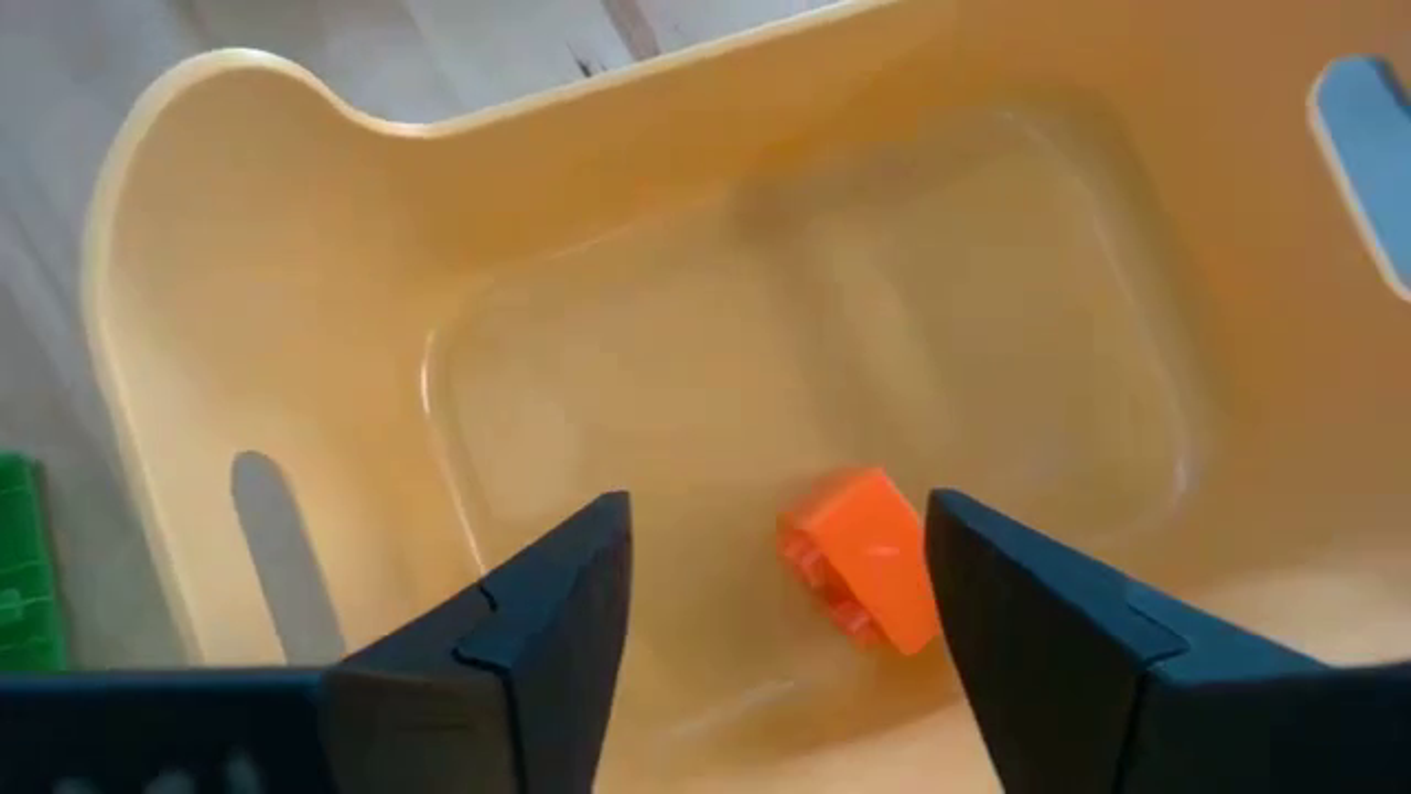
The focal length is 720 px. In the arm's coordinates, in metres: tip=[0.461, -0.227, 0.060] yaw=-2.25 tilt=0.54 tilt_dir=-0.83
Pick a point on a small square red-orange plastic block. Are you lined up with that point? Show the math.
Small square red-orange plastic block: at (849, 530)
Spot straight below the gripper: (739, 521)
Error right in the image: about 0.020 m
Error up in the image: about -0.002 m
Image right, in the arm's axes = (cos(yaw), sin(yaw)) = (cos(-2.25), sin(-2.25)) = (-0.628, -0.778)
Image up, in the arm's axes = (-sin(yaw), cos(yaw)) = (0.778, -0.628)
Move = error right * image right + error up * image up = 0.020 * (-0.628, -0.778) + (-0.002) * (0.778, -0.628) = (-0.014, -0.014) m
Goal = tip + move = (0.461, -0.227) + (-0.014, -0.014) = (0.447, -0.241) m
Length of the move = sqrt((-0.014)^2 + (-0.014)^2) = 0.01980 m
Lined up (within 0.02 m)? 0.01980 < 0.02, so yes
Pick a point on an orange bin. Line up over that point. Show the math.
Orange bin: at (949, 243)
Spot straight below the gripper: (739, 521)
Error right in the image: about 0.055 m
Error up in the image: about 0.070 m
Image right, in the arm's axes = (cos(yaw), sin(yaw)) = (cos(-2.25), sin(-2.25)) = (-0.628, -0.778)
Image up, in the arm's axes = (-sin(yaw), cos(yaw)) = (0.778, -0.628)
Move = error right * image right + error up * image up = 0.055 * (-0.628, -0.778) + 0.070 * (0.778, -0.628) = (0.020, -0.087) m
Goal = tip + move = (0.461, -0.227) + (0.020, -0.087) = (0.481, -0.314) m
Length of the move = sqrt(0.020^2 + (-0.087)^2) = 0.089 m
Lined up before the move (within 0.02 m)? 0.089 >= 0.02, so no
